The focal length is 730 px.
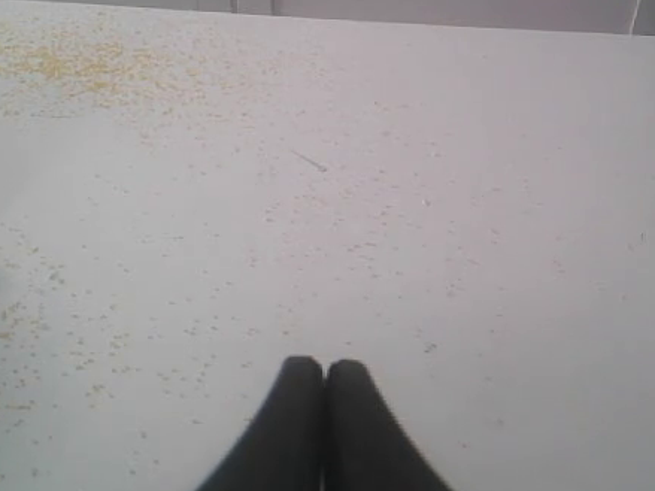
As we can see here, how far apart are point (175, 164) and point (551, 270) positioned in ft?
0.801

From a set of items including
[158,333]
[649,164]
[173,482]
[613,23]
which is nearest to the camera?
[173,482]

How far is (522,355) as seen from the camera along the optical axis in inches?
13.54

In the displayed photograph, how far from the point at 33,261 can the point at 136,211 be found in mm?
65

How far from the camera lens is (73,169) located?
476 millimetres

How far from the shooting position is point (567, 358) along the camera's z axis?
34.3 cm

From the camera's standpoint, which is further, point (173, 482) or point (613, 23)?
point (613, 23)

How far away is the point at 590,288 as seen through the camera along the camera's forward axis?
0.381 meters

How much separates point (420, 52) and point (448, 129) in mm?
132

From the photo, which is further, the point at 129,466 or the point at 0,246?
the point at 0,246

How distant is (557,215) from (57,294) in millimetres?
281

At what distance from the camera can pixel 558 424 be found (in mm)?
313

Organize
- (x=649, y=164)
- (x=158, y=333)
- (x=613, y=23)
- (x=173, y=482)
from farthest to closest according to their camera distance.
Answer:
(x=613, y=23), (x=649, y=164), (x=158, y=333), (x=173, y=482)

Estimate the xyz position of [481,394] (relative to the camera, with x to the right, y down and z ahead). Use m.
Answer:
(0.067, 0.065, 0.326)

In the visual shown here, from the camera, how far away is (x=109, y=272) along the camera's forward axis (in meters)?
0.394

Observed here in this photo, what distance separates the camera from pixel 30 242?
1.361ft

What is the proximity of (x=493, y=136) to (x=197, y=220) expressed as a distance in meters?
0.213

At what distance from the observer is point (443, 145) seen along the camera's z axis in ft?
1.622

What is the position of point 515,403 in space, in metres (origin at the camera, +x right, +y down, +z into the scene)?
(0.081, 0.068, 0.322)

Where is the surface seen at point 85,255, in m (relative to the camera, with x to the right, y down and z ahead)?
(-0.133, 0.006, 0.405)

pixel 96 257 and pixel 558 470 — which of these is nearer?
pixel 558 470

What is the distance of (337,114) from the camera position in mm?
532

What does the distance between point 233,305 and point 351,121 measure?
0.666ft
